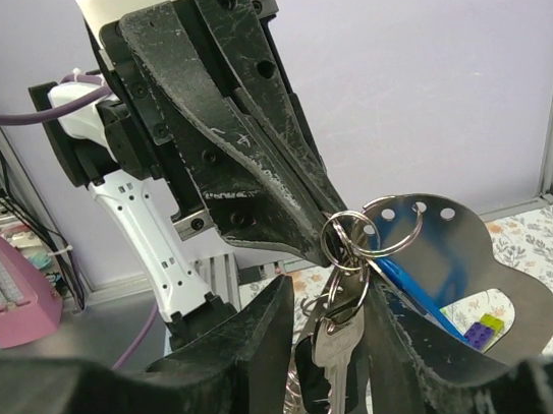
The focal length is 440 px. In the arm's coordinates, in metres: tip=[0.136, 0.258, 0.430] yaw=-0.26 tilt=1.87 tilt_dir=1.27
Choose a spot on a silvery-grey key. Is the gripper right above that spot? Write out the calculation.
Silvery-grey key: at (336, 338)
Going straight down, the gripper lands at: (327, 282)
Gap right in the image ≈ 0.001 m
Gap up in the image ≈ -0.007 m
Image right, in the arm's axes = (cos(yaw), sin(yaw)) = (cos(-0.26), sin(-0.26)) = (0.966, -0.257)
Image up, in the arm's axes = (-sin(yaw), cos(yaw)) = (0.257, 0.966)
Move = gap right × image right + gap up × image up = 0.001 × (0.966, -0.257) + (-0.007) × (0.257, 0.966) = (-0.001, -0.007) m
Target = tip + move = (0.136, 0.258) + (-0.001, -0.007) = (0.135, 0.251) m
Length of the move = √((-0.001)² + (-0.007)²) = 0.007 m
Lined up (within 0.02 m)? 0.007 < 0.02, so yes
